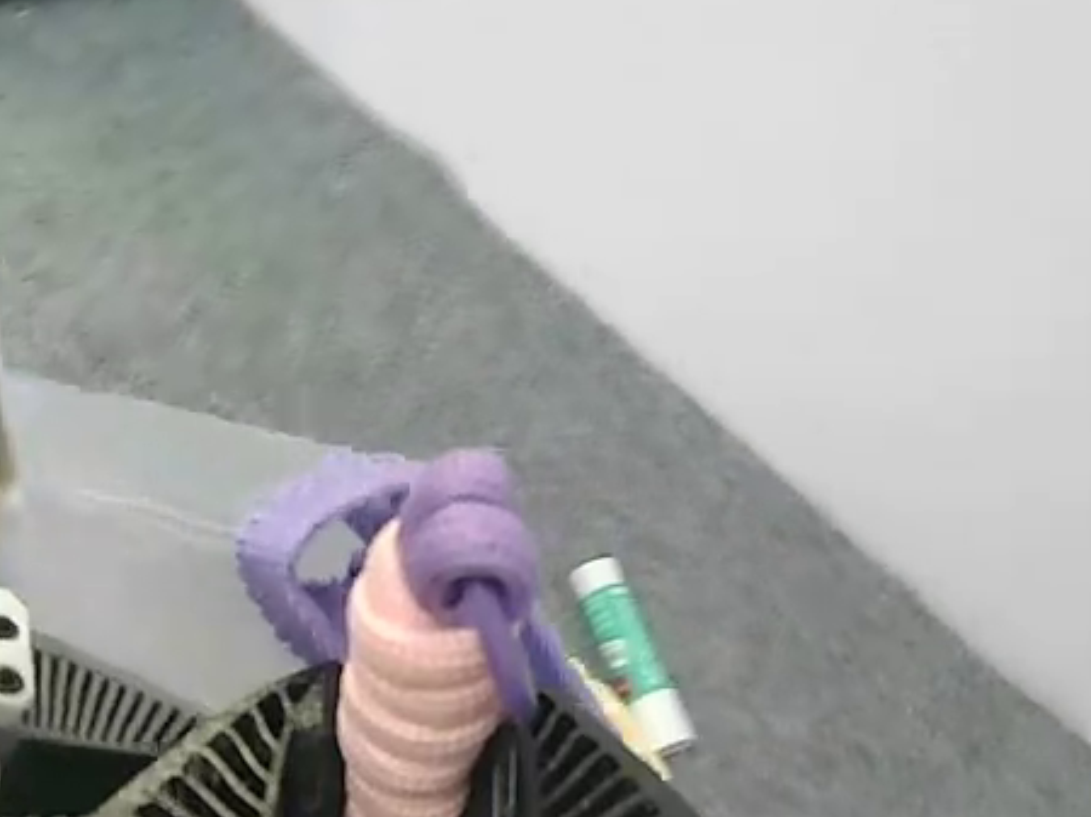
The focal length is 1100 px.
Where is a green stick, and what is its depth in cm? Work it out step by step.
Pixel: (631, 650)
Edge pixels: (587, 560), (674, 752)
Apparent span = sqrt((674 - 587)^2 + (752 - 560)^2) = 211 px
Real span ≈ 8.7 cm
Depth = focal length * real span / apparent span = 1100 * 8.7 / 211 = 45.4 cm
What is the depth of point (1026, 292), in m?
0.417
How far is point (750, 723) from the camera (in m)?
0.449
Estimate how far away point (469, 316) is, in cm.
54.2
